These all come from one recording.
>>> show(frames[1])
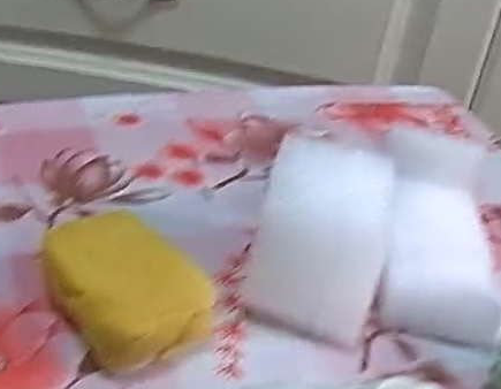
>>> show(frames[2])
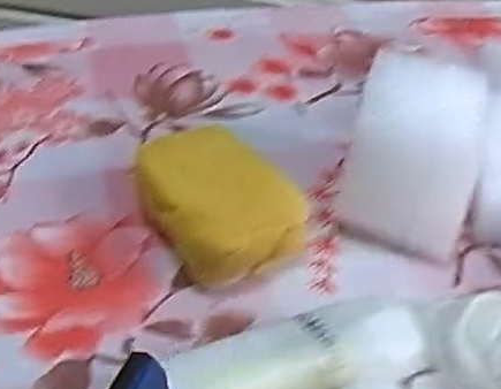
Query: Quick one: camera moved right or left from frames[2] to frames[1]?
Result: right
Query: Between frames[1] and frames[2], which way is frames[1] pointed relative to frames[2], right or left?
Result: right
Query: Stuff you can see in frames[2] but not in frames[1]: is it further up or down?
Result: down
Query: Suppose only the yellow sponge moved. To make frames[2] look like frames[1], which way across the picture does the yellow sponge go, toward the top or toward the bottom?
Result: toward the bottom
